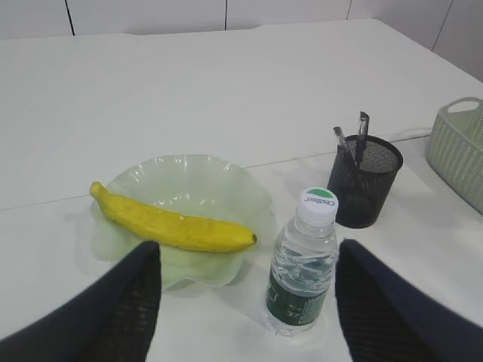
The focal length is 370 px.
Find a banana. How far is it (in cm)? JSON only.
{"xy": [173, 225], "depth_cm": 45.9}
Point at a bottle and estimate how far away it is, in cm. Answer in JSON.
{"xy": [304, 264], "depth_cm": 32.4}
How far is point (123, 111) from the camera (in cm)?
71.7
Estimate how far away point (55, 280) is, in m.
0.43
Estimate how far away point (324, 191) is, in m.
0.31
